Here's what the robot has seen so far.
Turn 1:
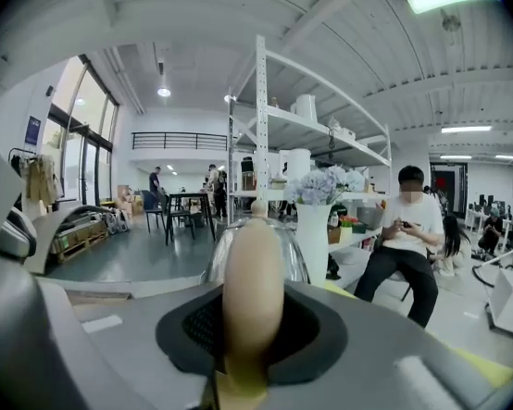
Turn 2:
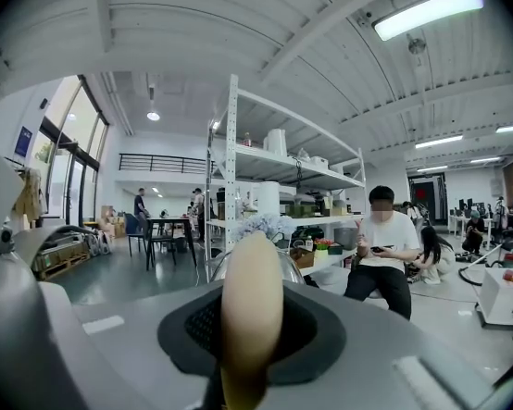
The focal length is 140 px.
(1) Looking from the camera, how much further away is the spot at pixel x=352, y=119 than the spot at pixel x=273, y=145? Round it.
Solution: About 1.2 m.
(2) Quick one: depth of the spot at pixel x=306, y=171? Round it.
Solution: 1.2 m or so.
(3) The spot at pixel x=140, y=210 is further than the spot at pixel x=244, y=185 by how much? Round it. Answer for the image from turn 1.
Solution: About 3.6 m further away.
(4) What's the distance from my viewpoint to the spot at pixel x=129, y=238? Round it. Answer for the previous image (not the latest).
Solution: Its depth is about 1.9 m.
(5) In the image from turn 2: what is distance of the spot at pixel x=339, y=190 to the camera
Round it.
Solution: I'd say 2.1 m.
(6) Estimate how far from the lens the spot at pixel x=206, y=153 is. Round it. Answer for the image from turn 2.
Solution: 1.2 m or so.
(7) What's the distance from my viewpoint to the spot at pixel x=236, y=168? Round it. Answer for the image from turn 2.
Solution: Around 1.1 m.
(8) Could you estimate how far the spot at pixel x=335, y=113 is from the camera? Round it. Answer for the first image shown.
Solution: The depth is 1.2 m.
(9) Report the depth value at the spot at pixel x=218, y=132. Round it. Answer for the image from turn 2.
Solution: That's 1.2 m.
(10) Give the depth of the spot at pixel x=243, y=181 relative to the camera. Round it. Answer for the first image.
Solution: 1.0 m.
